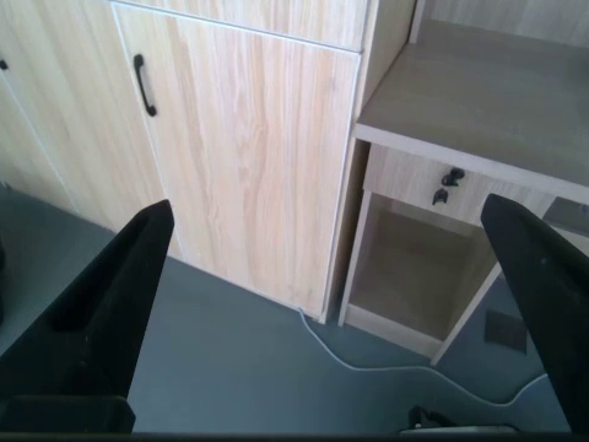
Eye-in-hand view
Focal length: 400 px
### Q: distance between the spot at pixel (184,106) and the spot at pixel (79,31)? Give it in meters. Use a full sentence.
The distance separating the spot at pixel (184,106) and the spot at pixel (79,31) is roughly 0.236 meters.

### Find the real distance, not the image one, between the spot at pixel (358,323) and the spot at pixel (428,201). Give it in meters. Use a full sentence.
The distance from the spot at pixel (358,323) to the spot at pixel (428,201) is 0.515 meters.

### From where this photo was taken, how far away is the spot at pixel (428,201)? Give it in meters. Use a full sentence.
Along the camera's viewing axis, the spot at pixel (428,201) is 0.700 meters out.

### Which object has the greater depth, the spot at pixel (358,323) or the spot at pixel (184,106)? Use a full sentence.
Checking the spot at pixel (358,323) against the spot at pixel (184,106), the farther from the camera turns out to be the spot at pixel (358,323).

